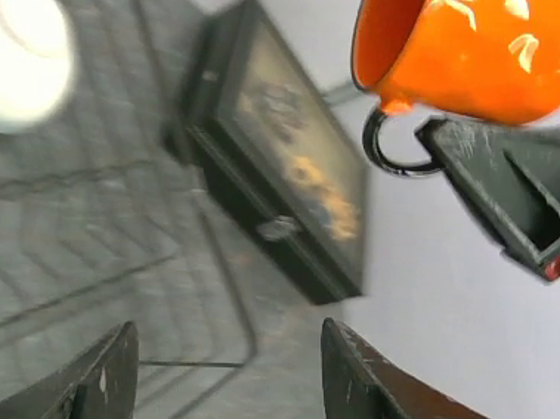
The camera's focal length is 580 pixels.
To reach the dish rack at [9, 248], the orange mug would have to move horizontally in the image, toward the left.
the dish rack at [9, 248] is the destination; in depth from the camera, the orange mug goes farther
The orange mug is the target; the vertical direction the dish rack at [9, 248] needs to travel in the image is up.
